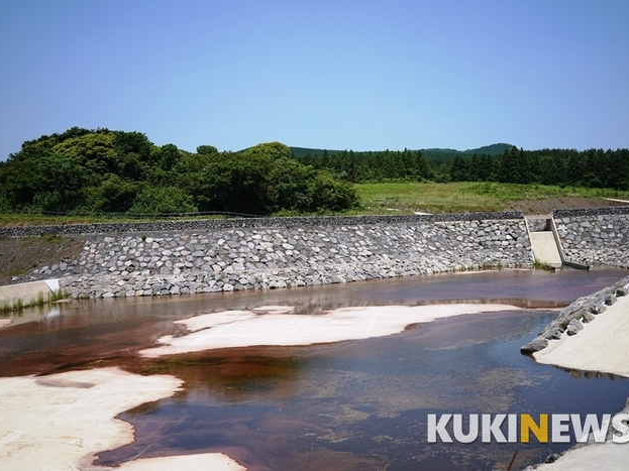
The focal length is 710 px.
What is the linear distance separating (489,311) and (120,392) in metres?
16.8

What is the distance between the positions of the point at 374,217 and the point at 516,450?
35600 millimetres

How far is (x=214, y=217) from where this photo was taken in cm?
5158

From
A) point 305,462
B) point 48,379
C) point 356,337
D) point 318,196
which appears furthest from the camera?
point 318,196

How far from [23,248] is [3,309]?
7594 millimetres

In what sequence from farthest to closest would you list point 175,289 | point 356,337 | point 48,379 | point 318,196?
1. point 318,196
2. point 175,289
3. point 356,337
4. point 48,379

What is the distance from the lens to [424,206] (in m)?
63.6

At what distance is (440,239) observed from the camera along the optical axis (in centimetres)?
4914

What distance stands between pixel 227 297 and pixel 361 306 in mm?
8109

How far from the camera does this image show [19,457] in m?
14.8

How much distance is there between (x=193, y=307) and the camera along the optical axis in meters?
34.1

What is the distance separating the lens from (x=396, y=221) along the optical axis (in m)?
49.9

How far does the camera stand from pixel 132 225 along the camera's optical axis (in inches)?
1709

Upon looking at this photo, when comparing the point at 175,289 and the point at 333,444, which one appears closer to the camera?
the point at 333,444

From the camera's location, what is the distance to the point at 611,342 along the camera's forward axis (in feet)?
69.8

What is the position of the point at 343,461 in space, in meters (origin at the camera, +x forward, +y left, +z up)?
(14.08, -0.58, -4.51)

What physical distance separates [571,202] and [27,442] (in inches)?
2422

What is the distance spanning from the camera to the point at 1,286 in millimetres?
36597

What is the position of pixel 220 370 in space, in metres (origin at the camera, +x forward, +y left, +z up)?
(21.83, 2.90, -4.18)

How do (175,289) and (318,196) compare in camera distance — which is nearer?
(175,289)

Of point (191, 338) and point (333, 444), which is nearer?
point (333, 444)

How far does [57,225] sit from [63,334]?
17.5 m

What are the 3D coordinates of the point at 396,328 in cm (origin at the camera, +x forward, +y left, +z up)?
(2723, -315, -358)
